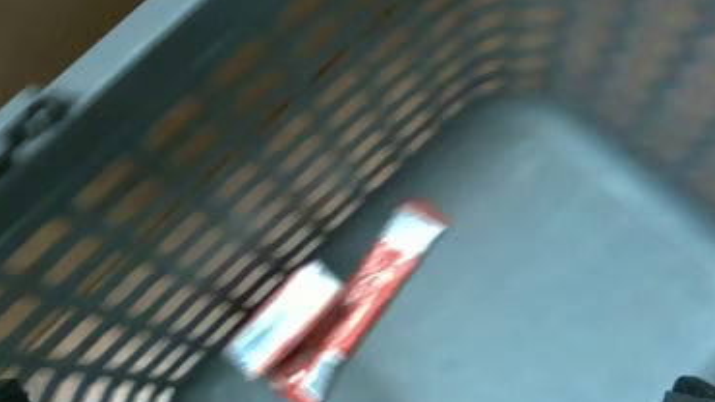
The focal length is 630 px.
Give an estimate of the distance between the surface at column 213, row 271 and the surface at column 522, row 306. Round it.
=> About 20 cm apart.
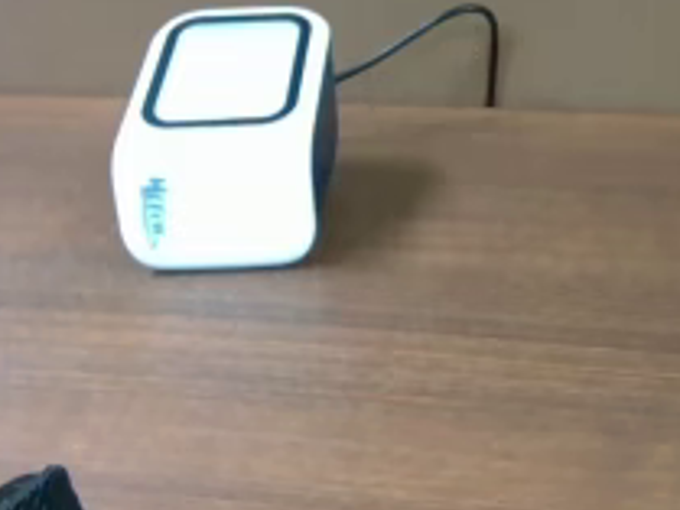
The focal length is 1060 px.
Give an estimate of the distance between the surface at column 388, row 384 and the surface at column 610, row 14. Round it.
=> About 28 cm apart.
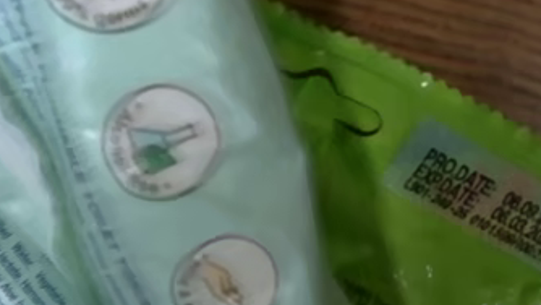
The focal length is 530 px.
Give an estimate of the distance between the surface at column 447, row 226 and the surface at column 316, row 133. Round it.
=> About 3 cm apart.
